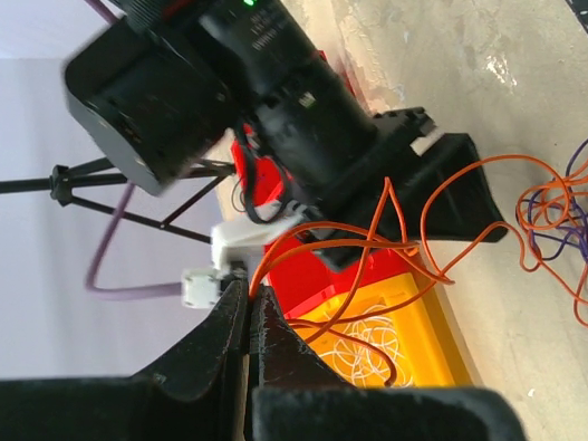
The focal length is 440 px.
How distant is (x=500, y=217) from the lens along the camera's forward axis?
0.263 meters

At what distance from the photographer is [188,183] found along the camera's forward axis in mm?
942

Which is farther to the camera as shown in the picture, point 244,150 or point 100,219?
point 100,219

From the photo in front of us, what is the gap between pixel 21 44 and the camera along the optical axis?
89.9cm

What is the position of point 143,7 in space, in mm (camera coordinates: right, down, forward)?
(-68, -96, 193)

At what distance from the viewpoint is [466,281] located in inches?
13.84

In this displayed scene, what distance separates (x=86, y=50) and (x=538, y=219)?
0.283m

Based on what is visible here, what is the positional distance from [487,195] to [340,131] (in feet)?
0.316

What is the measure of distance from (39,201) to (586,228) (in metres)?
0.879

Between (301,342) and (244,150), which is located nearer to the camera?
(301,342)

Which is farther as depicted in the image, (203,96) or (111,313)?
(111,313)

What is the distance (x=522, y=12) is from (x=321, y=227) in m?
0.205

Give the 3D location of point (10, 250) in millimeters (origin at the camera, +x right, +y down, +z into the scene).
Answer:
(-526, 56, 779)

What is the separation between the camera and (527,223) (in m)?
0.297

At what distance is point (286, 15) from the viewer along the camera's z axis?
221 mm

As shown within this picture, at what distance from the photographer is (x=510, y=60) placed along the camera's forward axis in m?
0.295

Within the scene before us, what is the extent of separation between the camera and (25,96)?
0.908 meters
